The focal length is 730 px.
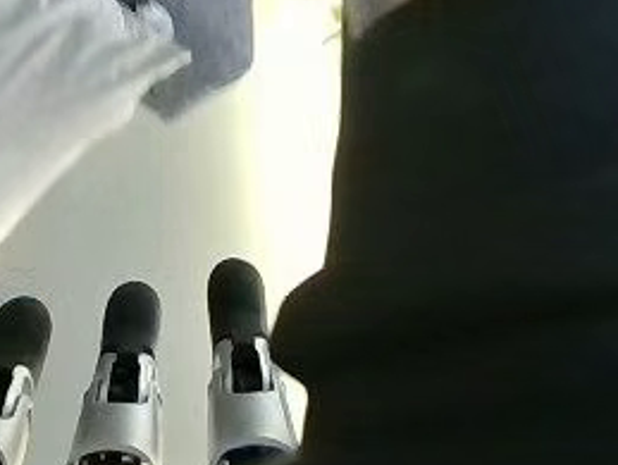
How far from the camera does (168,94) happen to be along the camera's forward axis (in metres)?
0.85

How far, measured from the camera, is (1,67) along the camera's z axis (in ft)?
2.05

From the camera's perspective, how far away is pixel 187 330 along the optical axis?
113.1 centimetres

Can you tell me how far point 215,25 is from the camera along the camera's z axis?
807 mm

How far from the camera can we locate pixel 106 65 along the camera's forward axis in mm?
692

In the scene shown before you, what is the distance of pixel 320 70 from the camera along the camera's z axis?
2067 millimetres

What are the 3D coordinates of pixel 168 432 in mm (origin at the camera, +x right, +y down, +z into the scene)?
(-191, 267, 1014)

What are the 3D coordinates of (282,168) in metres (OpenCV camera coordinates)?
(-0.057, -0.142, 1.633)

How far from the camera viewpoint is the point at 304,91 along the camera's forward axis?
1896 millimetres

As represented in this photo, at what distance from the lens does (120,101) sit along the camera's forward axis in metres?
0.72

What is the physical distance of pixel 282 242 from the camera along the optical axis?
1.49 meters

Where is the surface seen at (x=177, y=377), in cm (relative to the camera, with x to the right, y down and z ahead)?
(-18.9, 20.7, 107.4)
